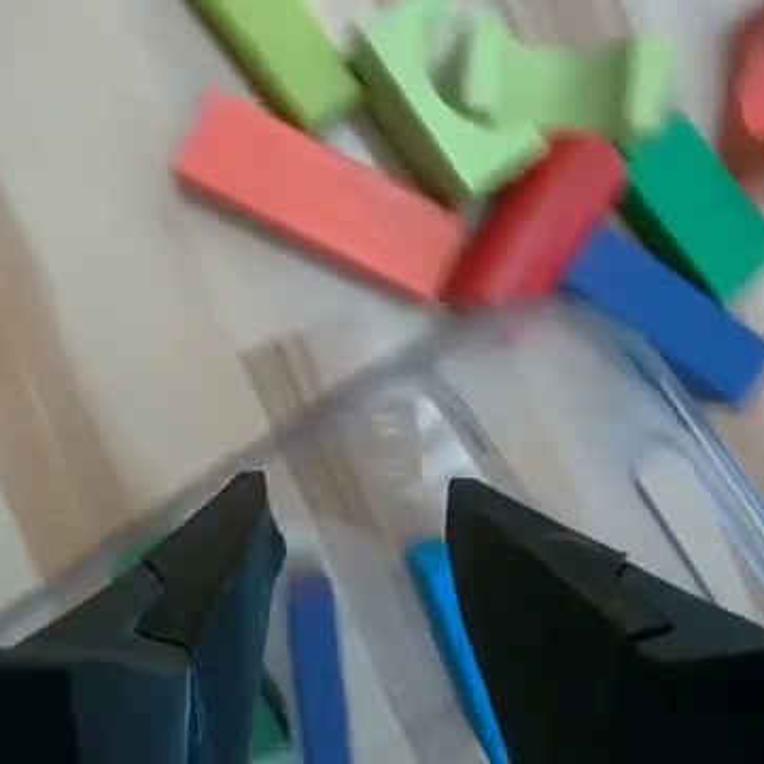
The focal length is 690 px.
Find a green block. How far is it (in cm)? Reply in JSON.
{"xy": [695, 219], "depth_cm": 21.9}
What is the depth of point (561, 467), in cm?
23.5
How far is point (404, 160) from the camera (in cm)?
22.5
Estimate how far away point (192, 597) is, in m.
0.067
